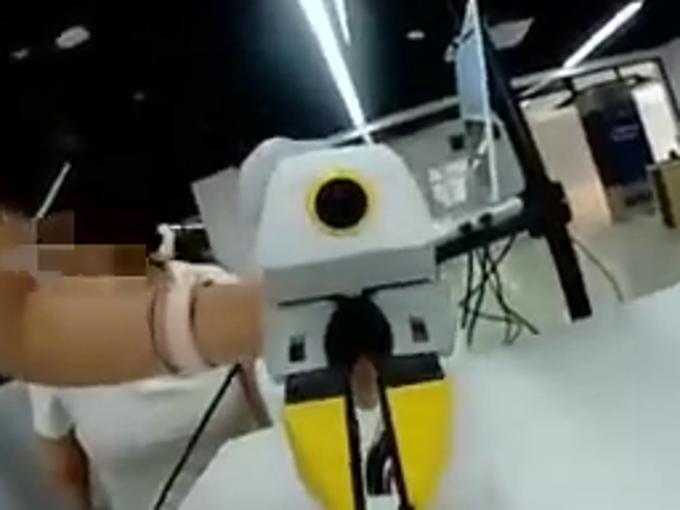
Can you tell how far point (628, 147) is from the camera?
That's 5.26 m.

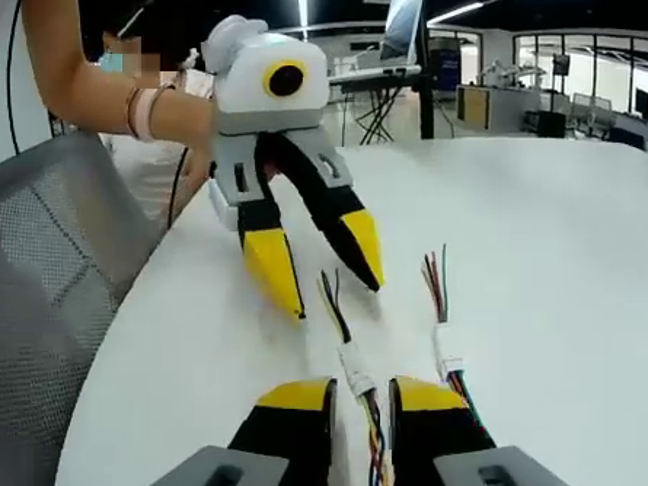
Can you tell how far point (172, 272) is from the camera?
That's 0.26 m.

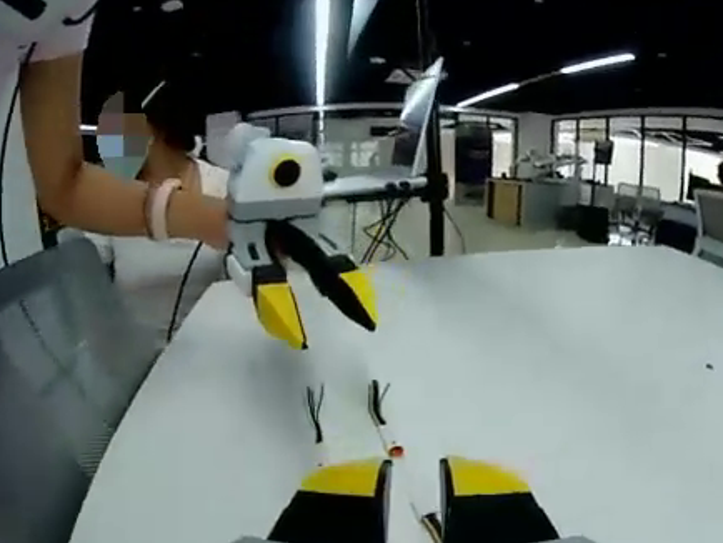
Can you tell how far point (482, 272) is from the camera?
That's 0.59 m.

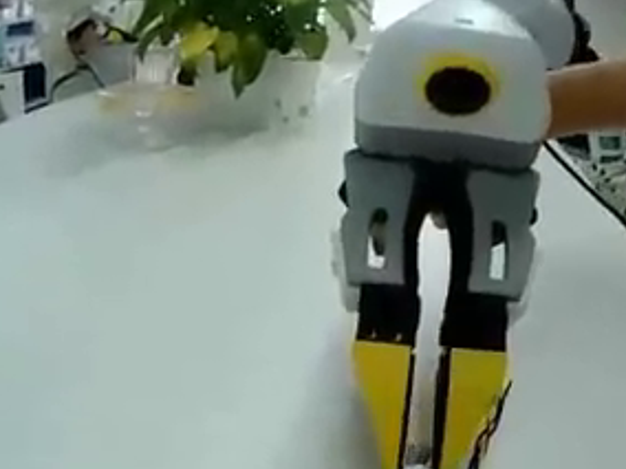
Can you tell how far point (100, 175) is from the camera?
That's 0.53 m.

